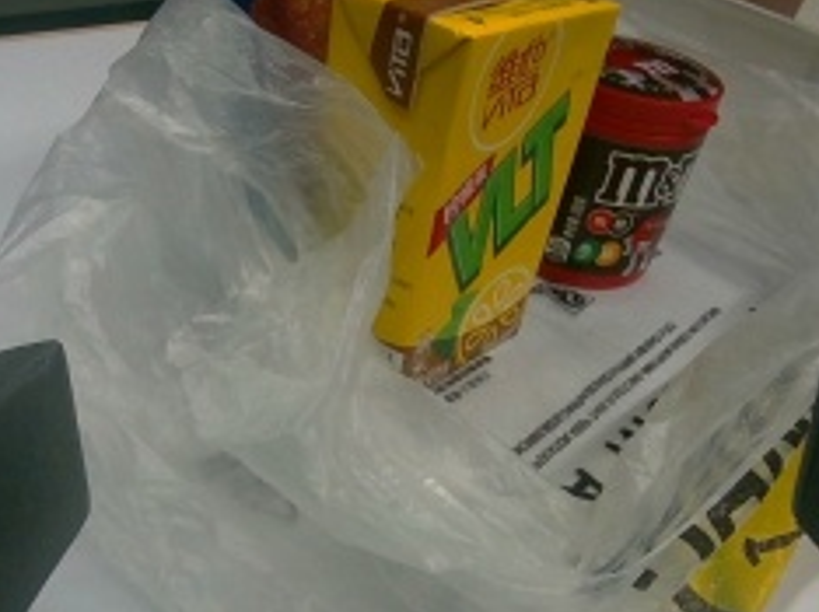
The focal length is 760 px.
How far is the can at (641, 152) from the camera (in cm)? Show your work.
Real span ≈ 8.4 cm
Edge pixels: (599, 289), (672, 55)
Apparent span = √((672 - 599)² + (289 - 55)²) = 245 px
Distance from the camera = focal length × real span / apparent span = 760 × 8.4 / 245 = 26.1 cm
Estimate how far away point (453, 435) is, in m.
0.168
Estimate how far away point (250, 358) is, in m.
0.139
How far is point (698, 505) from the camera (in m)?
0.154
